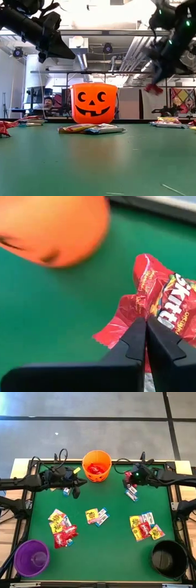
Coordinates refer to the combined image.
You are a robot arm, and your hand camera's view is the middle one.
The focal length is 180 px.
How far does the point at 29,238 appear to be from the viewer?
0.634 ft

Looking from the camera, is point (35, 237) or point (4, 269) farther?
point (4, 269)

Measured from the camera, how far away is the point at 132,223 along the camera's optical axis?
0.908 ft

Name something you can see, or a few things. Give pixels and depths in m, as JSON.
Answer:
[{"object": "red packet", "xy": [170, 307], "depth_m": 0.124}]

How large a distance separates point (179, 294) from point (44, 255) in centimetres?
16.9

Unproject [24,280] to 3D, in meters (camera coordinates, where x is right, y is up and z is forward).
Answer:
(-0.116, 0.021, 0.308)

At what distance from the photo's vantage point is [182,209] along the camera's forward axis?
24.0cm

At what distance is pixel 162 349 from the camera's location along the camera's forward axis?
66mm

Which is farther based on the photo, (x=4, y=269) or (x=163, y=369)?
(x=4, y=269)

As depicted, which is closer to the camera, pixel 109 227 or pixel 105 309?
pixel 105 309

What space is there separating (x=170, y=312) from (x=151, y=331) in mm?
52

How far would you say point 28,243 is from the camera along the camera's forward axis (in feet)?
0.658

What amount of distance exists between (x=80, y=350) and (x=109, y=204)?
0.239 meters

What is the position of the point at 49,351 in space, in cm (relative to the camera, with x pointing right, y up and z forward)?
(-6.4, -7.8, 25.5)

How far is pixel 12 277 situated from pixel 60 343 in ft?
0.475

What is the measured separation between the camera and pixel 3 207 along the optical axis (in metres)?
0.158

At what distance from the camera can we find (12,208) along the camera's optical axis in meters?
0.156

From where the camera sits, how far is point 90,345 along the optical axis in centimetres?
23.8
